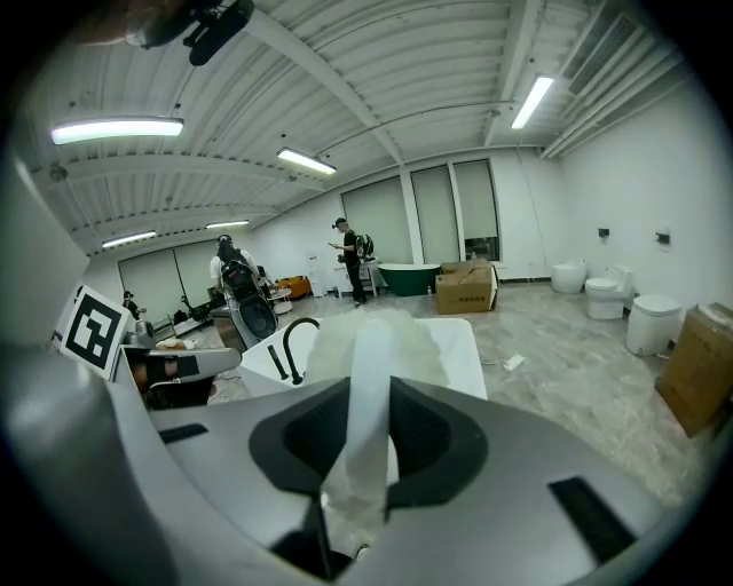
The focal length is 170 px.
<question>how far away is the cardboard box at 465,287 from the camera in this shot
[metres] Tell me briefly.</question>
<answer>Close to 2.07 m.</answer>
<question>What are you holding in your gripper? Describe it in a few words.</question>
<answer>The white handle of a brush-like object</answer>
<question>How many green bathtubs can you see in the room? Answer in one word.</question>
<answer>One</answer>
<question>I need the depth offset of the spot at 478,228 relative to the spot at 292,364, please. [metres] Tell me briefly.</question>
<answer>2.30 m behind.</answer>
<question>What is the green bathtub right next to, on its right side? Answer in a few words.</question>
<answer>A cardboard box</answer>
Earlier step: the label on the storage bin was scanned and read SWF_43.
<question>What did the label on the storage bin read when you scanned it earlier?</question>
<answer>The storage bin's label read SWF_43.</answer>
